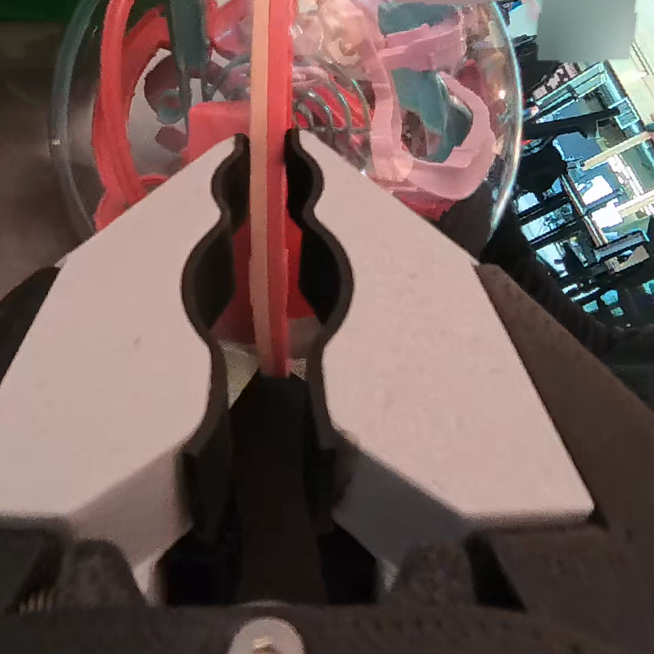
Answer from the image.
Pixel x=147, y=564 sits 7.8 cm from the camera.
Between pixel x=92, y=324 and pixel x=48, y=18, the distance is 23.4 cm.
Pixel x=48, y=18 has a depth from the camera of 25.3 cm.
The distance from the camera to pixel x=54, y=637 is 5.4 cm.
